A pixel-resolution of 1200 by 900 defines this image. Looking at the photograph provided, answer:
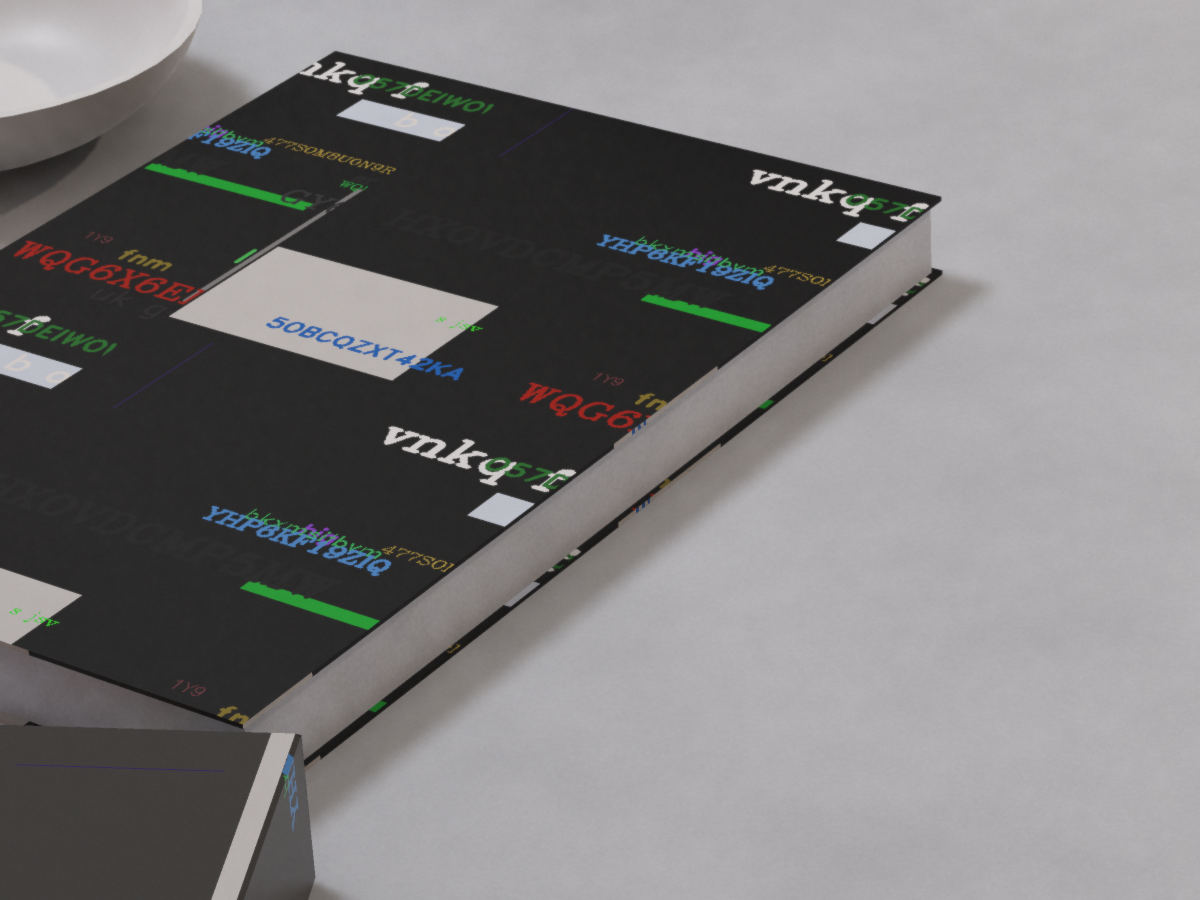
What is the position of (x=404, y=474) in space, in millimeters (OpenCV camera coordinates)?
(-37, 5, 823)

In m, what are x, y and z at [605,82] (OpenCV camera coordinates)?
(0.001, -0.086, 1.020)

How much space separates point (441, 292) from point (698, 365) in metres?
0.063

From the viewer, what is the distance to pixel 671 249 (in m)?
0.900

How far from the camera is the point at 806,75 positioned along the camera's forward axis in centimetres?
101.7

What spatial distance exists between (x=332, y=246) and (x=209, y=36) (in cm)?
16.1

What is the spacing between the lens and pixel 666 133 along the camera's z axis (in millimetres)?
950

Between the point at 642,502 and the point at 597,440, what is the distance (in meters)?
0.020

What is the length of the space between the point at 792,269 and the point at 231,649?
174mm

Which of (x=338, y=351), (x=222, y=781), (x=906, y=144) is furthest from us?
(x=906, y=144)

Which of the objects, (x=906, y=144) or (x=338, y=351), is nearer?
(x=338, y=351)

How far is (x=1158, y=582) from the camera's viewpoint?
2.659 ft

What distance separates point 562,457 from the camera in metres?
0.826

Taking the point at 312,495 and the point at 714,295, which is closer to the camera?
the point at 312,495

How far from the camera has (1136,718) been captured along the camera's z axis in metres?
0.770

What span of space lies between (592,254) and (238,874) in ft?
0.799

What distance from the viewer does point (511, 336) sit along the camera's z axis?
870 millimetres

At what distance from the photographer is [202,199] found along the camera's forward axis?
93.3 cm

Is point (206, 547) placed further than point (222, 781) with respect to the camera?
Yes

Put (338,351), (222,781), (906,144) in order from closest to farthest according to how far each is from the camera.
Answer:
(222,781), (338,351), (906,144)

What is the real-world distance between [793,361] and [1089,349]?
6.1cm

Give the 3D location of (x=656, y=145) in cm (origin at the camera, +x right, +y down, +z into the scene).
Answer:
(1.2, -6.6, 94.5)

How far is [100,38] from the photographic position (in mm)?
1034
